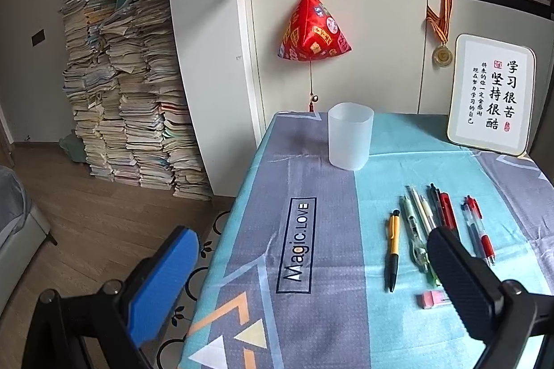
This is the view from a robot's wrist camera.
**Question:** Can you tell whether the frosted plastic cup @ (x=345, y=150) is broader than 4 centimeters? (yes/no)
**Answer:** Yes.

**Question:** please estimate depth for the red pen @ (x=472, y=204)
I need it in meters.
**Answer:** ~0.370 meters.

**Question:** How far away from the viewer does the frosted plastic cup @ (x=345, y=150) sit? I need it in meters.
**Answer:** ~0.450 meters.

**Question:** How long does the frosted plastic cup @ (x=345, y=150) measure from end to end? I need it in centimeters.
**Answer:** ~11.5 centimeters.

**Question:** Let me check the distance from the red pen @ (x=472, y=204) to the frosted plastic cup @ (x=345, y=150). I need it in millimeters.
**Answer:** ~225 millimeters.

